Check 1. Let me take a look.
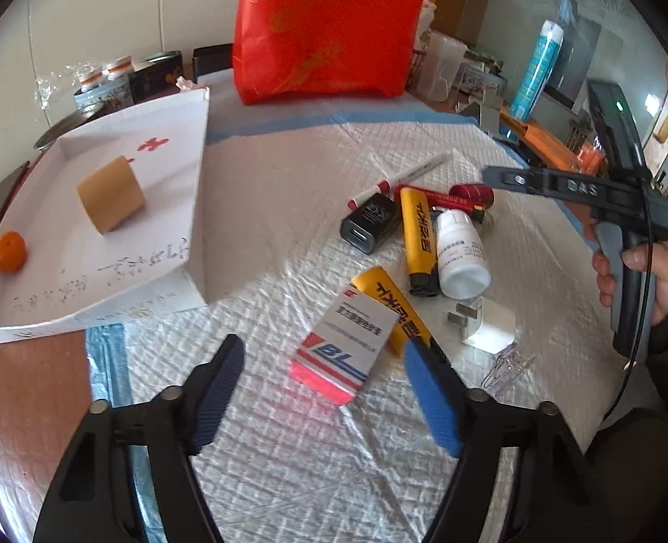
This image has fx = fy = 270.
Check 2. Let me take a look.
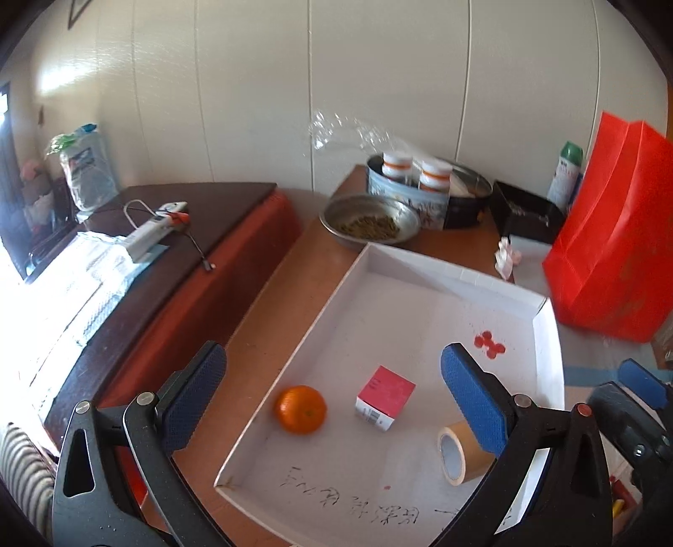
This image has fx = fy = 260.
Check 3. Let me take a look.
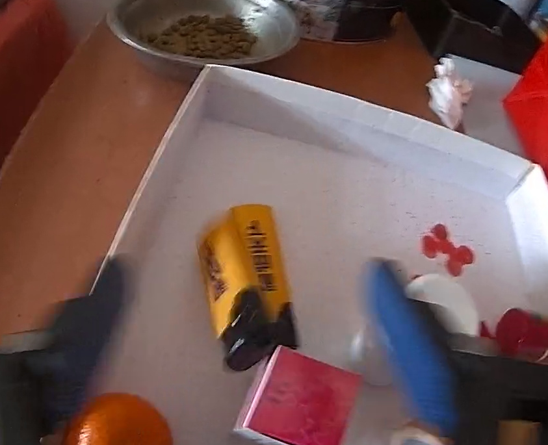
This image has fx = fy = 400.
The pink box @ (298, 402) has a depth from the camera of 0.121 metres.
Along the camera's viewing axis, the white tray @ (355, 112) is 0.242 metres out.
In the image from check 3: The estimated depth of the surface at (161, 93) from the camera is 0.257 metres.
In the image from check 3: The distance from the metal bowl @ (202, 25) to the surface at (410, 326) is 0.315 metres.
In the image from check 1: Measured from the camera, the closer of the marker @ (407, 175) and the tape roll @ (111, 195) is the tape roll.
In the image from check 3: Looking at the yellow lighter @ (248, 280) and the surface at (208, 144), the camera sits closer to the yellow lighter @ (248, 280).
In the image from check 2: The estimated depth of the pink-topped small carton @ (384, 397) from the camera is 0.163 metres.
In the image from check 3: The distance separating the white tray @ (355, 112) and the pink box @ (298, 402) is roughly 0.181 metres.
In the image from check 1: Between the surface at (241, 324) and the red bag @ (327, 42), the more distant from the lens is the red bag @ (327, 42).
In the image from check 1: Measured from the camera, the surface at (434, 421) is 0.075 metres away.
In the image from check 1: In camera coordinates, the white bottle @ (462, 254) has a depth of 0.158 metres.
